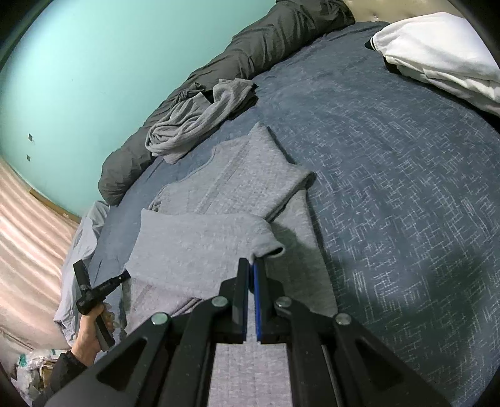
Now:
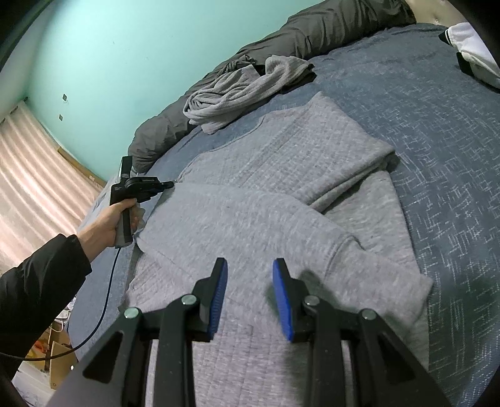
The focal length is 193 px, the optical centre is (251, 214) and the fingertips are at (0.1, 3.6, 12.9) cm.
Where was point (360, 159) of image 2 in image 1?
[284, 185]
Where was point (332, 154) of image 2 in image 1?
[265, 182]
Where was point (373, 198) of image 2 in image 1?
[291, 213]
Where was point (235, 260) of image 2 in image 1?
[219, 266]
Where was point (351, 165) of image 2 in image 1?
[278, 190]
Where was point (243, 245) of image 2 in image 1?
[221, 255]
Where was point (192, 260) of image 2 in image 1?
[186, 276]
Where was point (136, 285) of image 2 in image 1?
[136, 307]
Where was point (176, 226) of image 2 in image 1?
[160, 252]
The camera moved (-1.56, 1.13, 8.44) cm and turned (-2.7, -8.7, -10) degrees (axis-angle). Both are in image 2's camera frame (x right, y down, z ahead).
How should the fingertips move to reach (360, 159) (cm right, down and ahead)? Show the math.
Same point in image 1: (284, 185)
Lens distortion: too large to triangulate
Depth by eye: about 14.8 cm
Right of the camera: about 9.8 cm
Down from the camera: about -5.0 cm
Offset = (right, down, depth) - fingertips = (9.8, -5.0, 14.8) - (0.1, 3.6, 12.9) = (9.7, -8.6, 1.9) cm
Between the fingers? no
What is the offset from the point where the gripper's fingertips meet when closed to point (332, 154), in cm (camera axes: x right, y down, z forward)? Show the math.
Same point in image 1: (265, 182)
Lens distortion: too large to triangulate
Depth by eye: about 17.9 cm
Right of the camera: about 8.3 cm
Down from the camera: about -6.1 cm
Offset = (right, down, depth) - fingertips = (8.3, -6.1, 17.9) - (0.1, 3.6, 12.9) = (8.2, -9.7, 5.0) cm
Between the fingers? no
